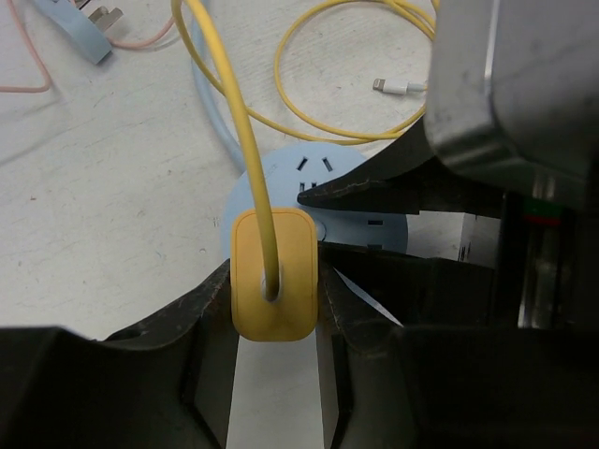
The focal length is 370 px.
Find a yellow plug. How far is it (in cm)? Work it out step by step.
Position in the image: (287, 318)
Edges: (231, 274), (317, 274)
Span in the image = 317 - 231 = 86 px
True span ≈ 2.9 cm
Distance from the camera = focal length × true span / span in the image = 370 × 2.9 / 86 = 12.5 cm
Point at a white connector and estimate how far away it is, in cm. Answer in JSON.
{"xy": [387, 86], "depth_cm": 22.7}
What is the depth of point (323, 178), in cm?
20.2
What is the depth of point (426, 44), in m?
0.229
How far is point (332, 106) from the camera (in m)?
0.229
